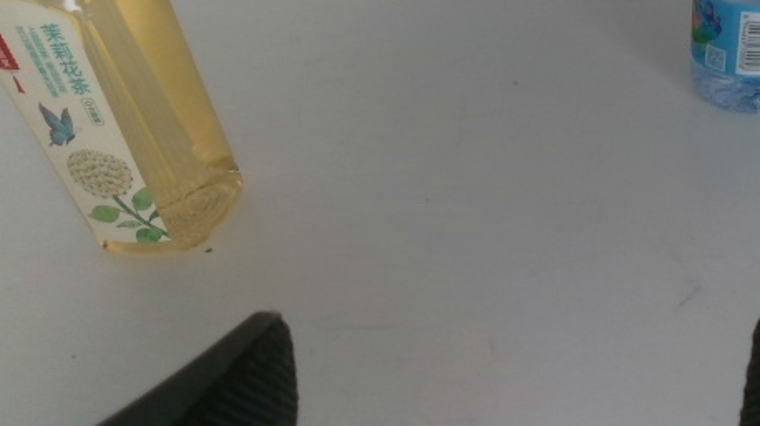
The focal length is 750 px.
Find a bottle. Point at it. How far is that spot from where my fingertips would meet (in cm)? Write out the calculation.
Where the fingertips would meet: at (524, 361), depth ≈ 11.9 cm
Bottle: at (68, 10), depth ≈ 27.1 cm
Forward = object depth - fingertip depth = 27.1 - 11.9 = 15.2 cm
Right of the fingertips ≈ -15.5 cm
Down from the fingertips ≈ -8.6 cm
Straight-line distance = √(forward² + right² + down²) = √(15.2² + (-15.5)² + (-8.6)²) = 23.4 cm
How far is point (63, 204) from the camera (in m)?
0.392
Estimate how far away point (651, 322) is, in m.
0.284
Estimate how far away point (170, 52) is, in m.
0.312
